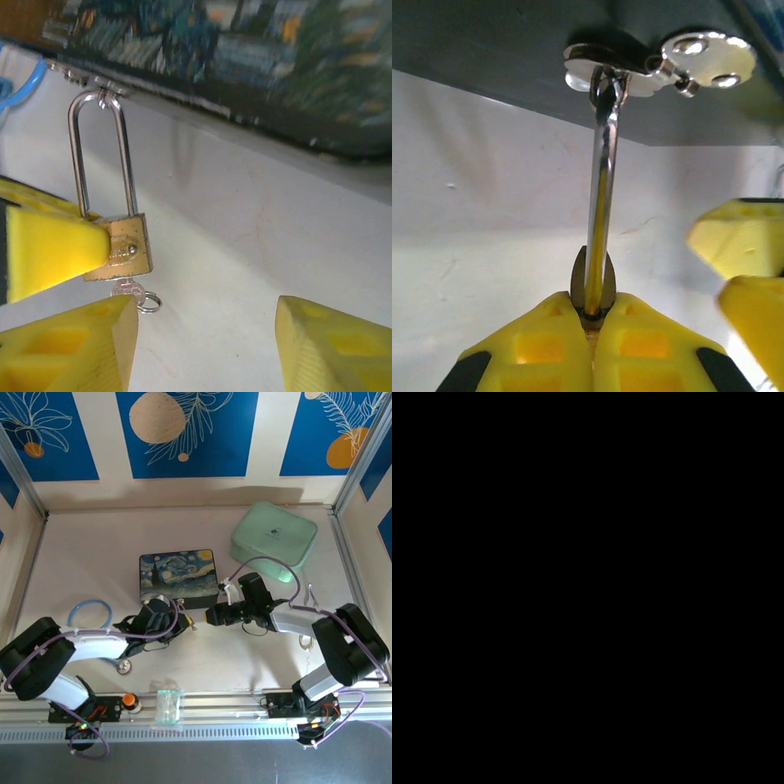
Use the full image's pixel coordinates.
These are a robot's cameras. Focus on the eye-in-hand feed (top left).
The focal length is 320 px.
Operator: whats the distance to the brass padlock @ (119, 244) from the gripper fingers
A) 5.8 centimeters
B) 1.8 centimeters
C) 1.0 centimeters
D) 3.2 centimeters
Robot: A) 5.8 centimeters
